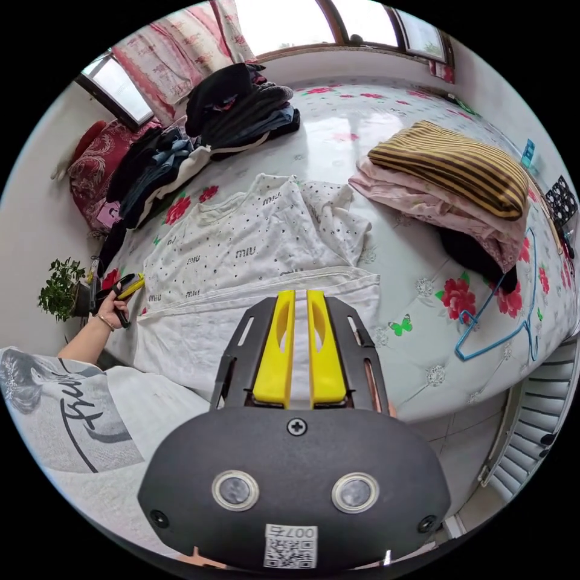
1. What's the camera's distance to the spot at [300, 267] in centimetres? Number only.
33.8
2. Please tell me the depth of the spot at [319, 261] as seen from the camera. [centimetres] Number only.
33.0
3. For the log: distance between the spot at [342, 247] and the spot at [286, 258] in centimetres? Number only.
11.8
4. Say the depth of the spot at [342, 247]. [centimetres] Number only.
32.2
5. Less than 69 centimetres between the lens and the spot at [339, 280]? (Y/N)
Y.
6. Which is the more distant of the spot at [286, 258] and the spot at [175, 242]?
spot at [175, 242]
